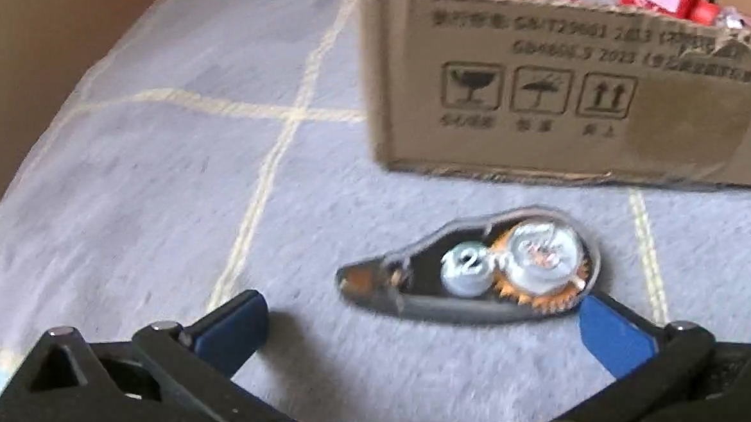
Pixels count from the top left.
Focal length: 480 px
Let me know the length of the dark correction-tape dispenser. Answer in millimeters. 87 millimetres
Range to the dark correction-tape dispenser? Answer in millimeters. 150 millimetres
how far apart the dark correction-tape dispenser located at (x=475, y=268) and the low cardboard box located at (x=558, y=72)
Answer in millimeters. 70 millimetres
